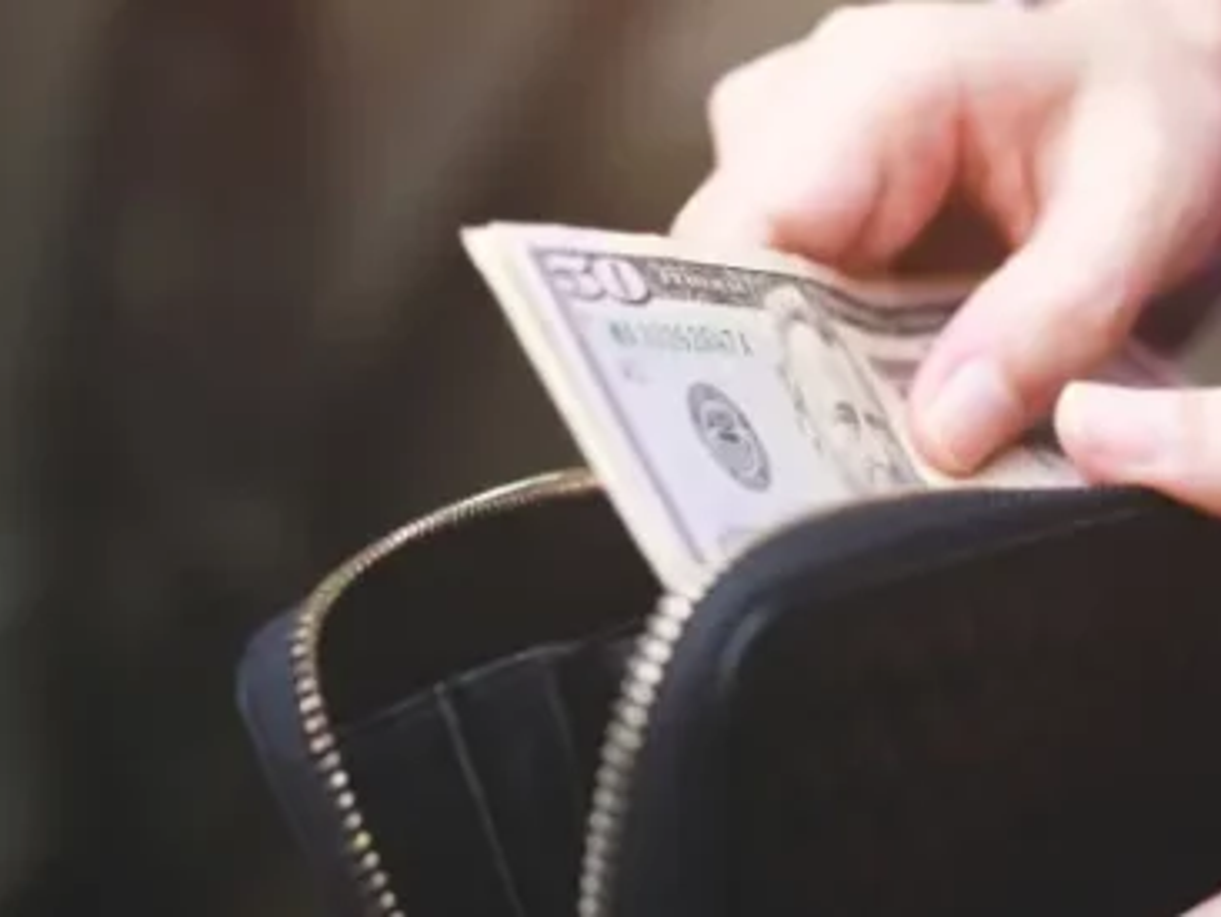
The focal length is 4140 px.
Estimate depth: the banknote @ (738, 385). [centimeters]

Approximately 61 cm

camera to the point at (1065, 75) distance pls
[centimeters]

Approximately 71 cm

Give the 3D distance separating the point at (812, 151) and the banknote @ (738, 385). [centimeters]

Approximately 8 cm

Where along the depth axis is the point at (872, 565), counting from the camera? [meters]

Approximately 0.55 m

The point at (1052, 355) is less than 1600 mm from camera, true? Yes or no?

Yes

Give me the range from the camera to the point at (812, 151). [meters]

Approximately 0.69 m

